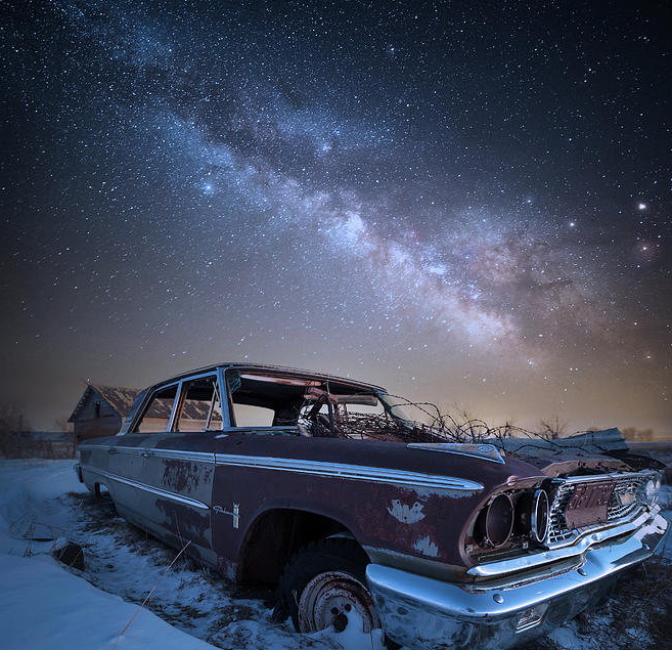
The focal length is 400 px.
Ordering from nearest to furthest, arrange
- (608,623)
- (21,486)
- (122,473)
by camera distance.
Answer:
(608,623), (122,473), (21,486)

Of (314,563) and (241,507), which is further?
(241,507)

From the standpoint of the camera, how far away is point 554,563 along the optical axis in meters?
1.73

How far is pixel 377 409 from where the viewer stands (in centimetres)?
388

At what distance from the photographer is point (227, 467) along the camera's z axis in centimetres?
259

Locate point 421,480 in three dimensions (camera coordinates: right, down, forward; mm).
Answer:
(366, 675, 1658)

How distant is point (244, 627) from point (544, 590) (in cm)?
166

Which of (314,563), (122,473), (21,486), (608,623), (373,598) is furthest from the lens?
(21,486)

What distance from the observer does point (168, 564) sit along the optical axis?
332 centimetres

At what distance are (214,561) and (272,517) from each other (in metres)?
0.66

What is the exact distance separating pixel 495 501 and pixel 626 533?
1.31 metres

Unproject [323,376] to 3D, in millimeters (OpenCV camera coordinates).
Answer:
(-111, 504, 3653)

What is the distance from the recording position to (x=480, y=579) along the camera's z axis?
151 cm

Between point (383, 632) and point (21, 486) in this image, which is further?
point (21, 486)

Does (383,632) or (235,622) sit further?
(235,622)

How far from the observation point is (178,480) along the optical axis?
3.06 m

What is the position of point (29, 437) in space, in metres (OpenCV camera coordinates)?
(-18.05, 6.83, 23.35)

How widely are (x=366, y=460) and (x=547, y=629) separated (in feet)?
3.34

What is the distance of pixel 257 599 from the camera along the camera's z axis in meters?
2.66

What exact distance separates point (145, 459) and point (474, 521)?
3.11 m

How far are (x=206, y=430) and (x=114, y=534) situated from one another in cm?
232

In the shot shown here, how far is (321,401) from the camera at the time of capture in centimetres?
361

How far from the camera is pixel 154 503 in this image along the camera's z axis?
3.36 meters
